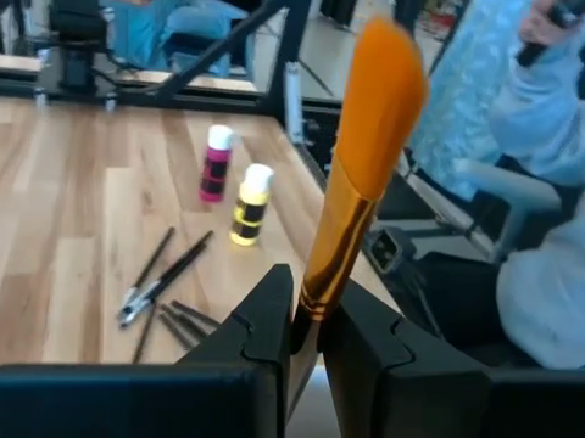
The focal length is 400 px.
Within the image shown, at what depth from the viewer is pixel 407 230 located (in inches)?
84.27

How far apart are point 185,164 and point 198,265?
20.9 cm

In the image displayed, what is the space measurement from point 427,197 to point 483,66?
0.78m

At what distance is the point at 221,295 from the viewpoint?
1.326 feet

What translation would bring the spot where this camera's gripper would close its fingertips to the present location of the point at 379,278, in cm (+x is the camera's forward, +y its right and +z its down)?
(37.8, 10.2, 5.2)

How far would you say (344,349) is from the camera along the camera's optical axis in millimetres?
78

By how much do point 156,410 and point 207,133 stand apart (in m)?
0.67

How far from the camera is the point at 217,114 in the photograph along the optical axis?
73.9cm

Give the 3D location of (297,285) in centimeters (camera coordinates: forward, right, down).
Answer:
(44.1, 0.5, 7.4)

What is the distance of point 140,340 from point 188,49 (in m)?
2.21

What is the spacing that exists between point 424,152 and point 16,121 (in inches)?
94.18

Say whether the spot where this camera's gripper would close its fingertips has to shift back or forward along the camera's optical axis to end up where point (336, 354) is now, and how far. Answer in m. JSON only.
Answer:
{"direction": "back", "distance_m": 0.027}

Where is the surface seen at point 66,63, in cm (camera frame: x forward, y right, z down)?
(61.8, -36.9, -25.3)

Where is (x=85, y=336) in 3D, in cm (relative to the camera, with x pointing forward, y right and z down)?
(32.9, -17.9, 10.2)

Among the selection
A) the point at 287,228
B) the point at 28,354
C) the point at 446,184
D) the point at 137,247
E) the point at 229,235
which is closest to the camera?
the point at 28,354

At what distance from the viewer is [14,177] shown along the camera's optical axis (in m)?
0.46

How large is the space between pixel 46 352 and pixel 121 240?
0.15 meters

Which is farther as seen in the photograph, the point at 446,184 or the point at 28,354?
the point at 446,184

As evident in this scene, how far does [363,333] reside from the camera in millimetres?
69

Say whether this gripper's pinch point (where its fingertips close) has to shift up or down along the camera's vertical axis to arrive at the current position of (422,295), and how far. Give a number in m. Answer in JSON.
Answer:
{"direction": "down", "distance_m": 0.065}

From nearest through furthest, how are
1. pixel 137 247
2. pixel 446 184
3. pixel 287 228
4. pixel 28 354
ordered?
pixel 28 354 → pixel 137 247 → pixel 287 228 → pixel 446 184

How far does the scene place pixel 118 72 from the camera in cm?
69.9

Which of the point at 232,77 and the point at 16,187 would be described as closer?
the point at 16,187

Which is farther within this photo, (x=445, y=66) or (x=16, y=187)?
(x=445, y=66)

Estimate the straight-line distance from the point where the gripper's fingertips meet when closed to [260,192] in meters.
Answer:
0.33

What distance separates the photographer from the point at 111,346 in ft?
1.08

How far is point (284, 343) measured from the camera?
6.9cm
